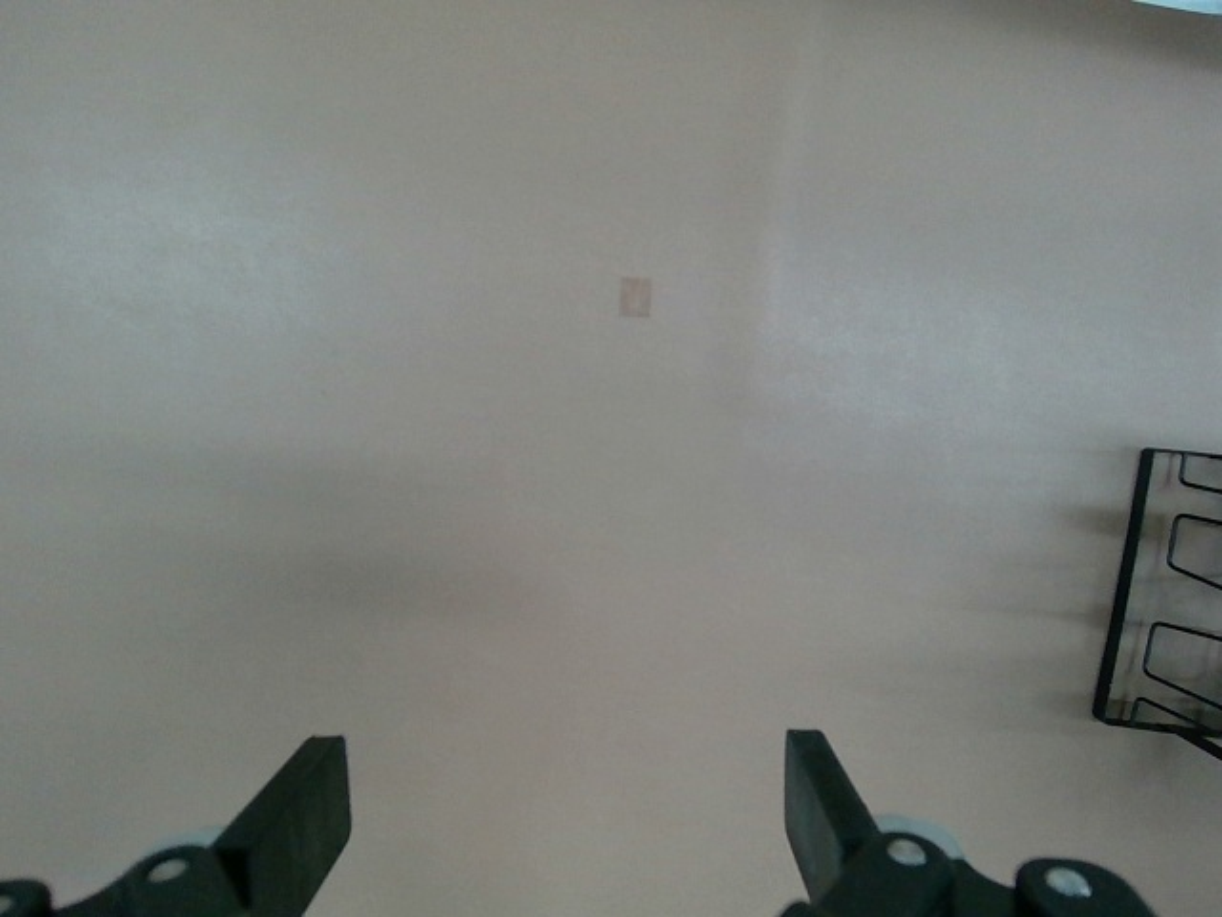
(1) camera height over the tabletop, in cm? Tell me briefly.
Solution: The camera is at 57.5 centimeters.
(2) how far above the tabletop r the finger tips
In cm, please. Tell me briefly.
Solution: I'd estimate 41.7 centimeters.
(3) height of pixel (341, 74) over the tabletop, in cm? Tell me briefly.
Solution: It's 0.0 centimeters up.
